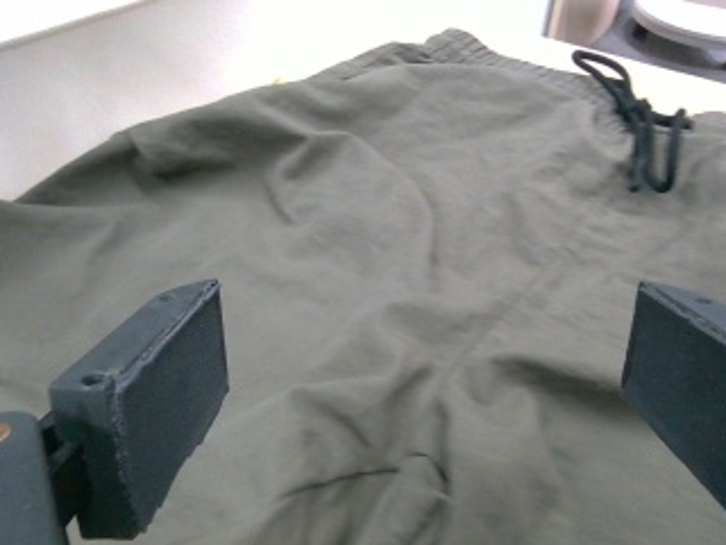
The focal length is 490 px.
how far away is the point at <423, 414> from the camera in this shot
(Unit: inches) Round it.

7 in

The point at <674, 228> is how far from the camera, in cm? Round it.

24 cm

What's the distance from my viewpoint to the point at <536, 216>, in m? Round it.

0.25 m

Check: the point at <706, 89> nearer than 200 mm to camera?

no

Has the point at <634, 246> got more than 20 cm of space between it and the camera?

yes

